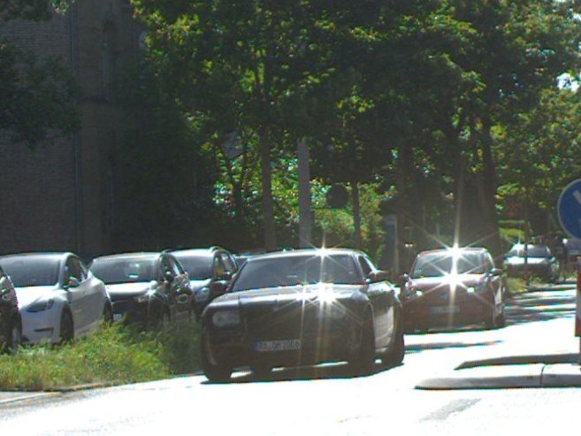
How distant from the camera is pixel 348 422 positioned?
23638 millimetres

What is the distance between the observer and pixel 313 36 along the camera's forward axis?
50.5 metres

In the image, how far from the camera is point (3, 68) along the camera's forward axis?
7426 centimetres

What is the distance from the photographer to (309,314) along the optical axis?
111ft

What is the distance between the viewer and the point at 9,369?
110ft

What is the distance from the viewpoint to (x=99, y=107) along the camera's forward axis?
75.7 metres
